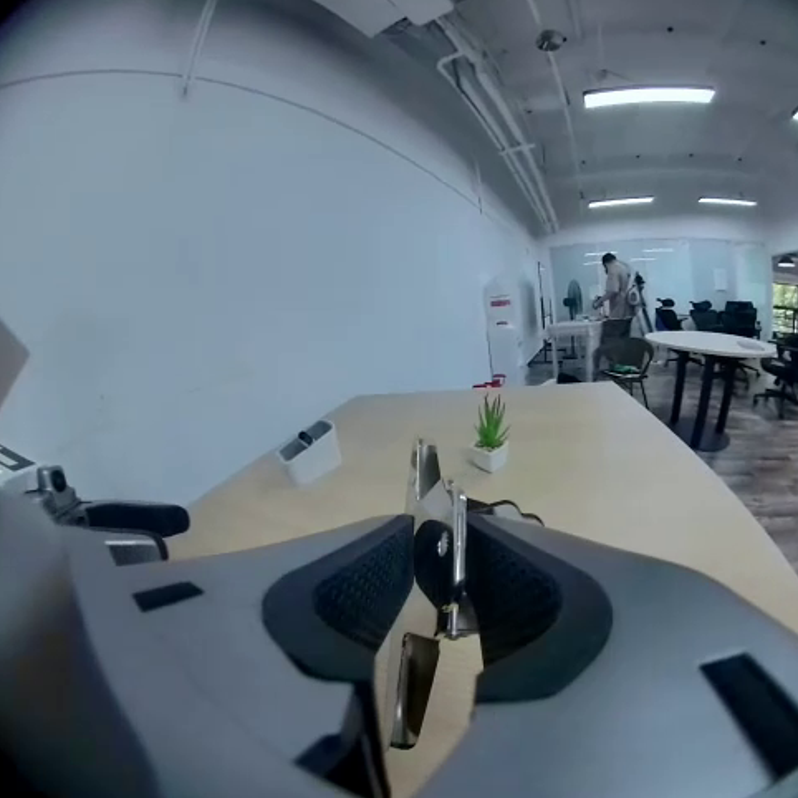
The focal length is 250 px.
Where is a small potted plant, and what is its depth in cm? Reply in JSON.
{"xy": [490, 451], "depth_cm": 41.5}
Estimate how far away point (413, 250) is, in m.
1.456
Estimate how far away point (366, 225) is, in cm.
112.1
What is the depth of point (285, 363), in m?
0.833
